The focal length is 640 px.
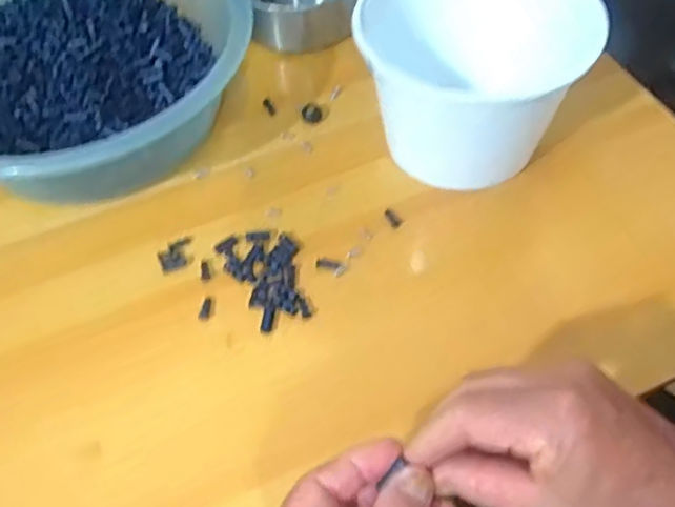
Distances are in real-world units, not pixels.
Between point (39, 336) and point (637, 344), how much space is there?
385mm

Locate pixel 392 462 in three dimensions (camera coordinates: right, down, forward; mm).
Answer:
(25, 93, 285)

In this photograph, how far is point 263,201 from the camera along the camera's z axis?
489 millimetres

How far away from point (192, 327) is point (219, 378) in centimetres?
4.2

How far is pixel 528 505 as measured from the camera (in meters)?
0.258

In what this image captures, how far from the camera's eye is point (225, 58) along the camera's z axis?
1.616ft

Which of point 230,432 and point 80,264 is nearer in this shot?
point 230,432

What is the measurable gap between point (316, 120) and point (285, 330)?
7.70 inches

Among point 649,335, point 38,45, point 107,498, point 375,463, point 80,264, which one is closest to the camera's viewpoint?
point 375,463

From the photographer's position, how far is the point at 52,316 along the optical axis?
0.431 metres

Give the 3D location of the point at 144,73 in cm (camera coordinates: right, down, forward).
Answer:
(-16.2, -15.1, 53.7)

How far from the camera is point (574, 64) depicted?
423 mm

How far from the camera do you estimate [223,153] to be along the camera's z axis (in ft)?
1.709

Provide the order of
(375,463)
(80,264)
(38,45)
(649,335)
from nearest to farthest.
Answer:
(375,463), (649,335), (80,264), (38,45)

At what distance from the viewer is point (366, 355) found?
0.424 m

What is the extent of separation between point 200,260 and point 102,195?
9.7 centimetres

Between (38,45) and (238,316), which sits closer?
(238,316)

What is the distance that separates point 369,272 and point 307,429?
4.69 inches

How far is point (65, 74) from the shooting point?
1.713 ft

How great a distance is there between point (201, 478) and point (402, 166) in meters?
0.267

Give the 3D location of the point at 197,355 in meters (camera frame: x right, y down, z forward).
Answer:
(-0.092, 0.067, 0.422)

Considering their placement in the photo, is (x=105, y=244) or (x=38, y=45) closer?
(x=105, y=244)

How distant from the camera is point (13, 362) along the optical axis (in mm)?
405
